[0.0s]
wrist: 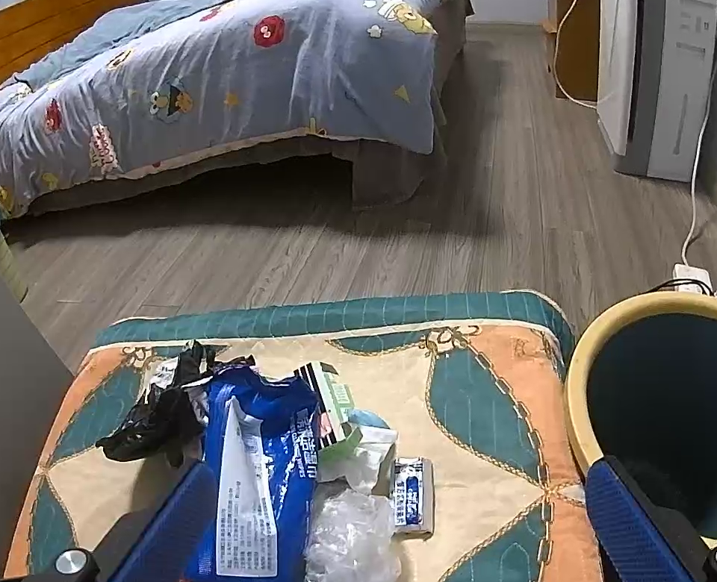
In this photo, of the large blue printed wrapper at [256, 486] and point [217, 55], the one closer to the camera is the large blue printed wrapper at [256, 486].
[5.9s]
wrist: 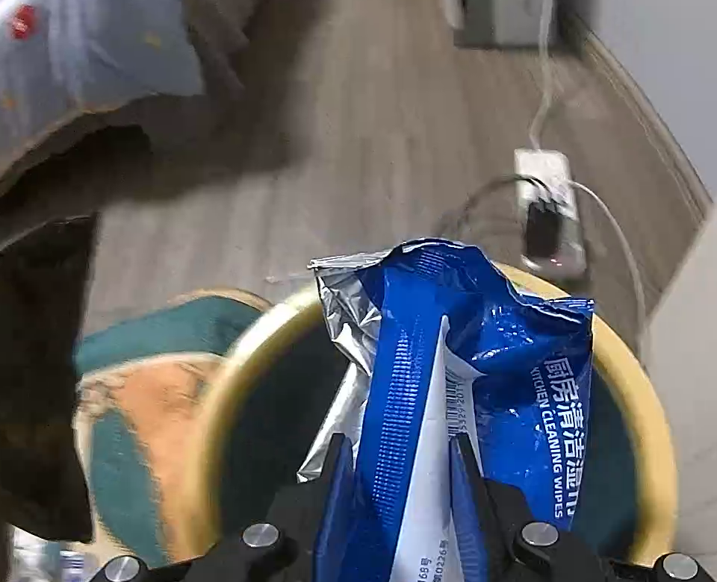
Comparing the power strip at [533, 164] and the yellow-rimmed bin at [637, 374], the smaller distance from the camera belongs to the yellow-rimmed bin.
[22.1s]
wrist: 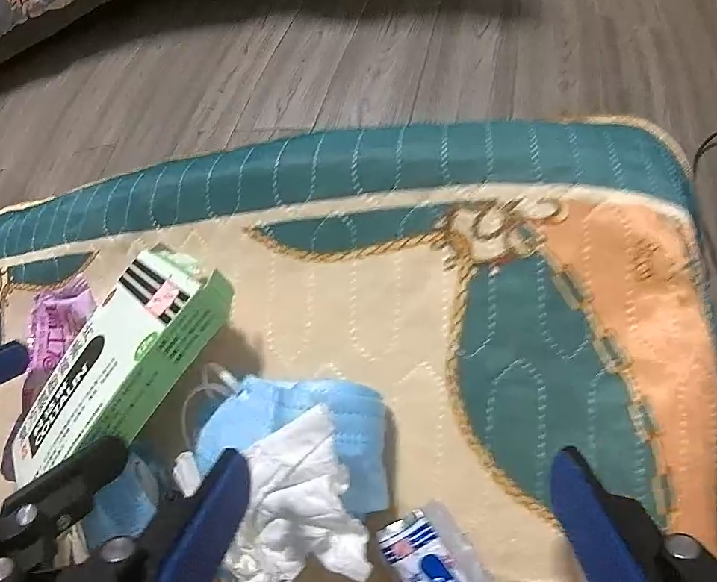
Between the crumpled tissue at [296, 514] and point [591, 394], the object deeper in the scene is point [591, 394].
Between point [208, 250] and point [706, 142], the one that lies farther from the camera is point [706, 142].
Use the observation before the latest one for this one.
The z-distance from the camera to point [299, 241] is 0.677 metres.
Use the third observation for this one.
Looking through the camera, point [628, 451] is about 0.136 metres away.
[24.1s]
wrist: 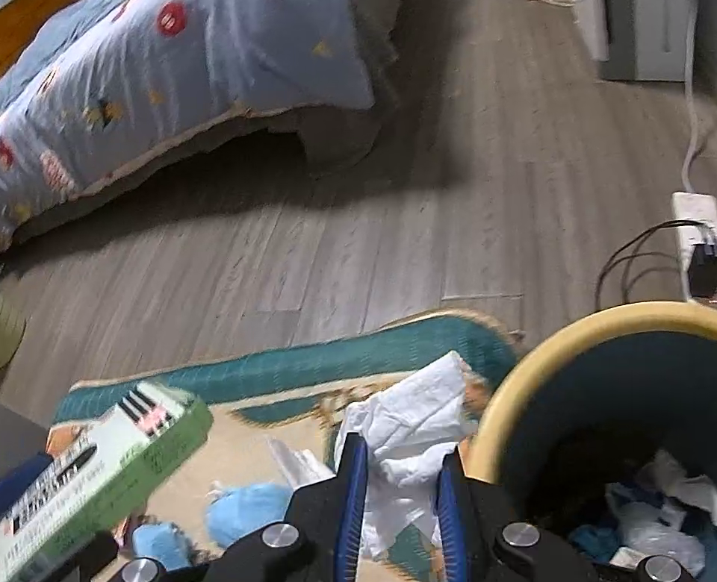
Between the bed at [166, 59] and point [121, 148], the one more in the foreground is the bed at [166, 59].
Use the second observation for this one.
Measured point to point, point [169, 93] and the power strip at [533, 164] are 0.621 metres apart.
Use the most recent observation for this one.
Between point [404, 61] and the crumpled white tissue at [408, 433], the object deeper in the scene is point [404, 61].
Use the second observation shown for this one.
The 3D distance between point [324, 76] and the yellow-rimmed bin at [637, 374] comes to 0.946 metres.
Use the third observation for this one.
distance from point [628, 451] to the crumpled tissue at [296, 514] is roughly 0.117 metres
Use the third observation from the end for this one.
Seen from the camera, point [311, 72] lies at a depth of 0.979 metres.
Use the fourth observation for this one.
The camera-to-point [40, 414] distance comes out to 0.908 metres.
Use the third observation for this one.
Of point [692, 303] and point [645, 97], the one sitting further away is point [645, 97].
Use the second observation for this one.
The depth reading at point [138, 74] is 0.675 metres.
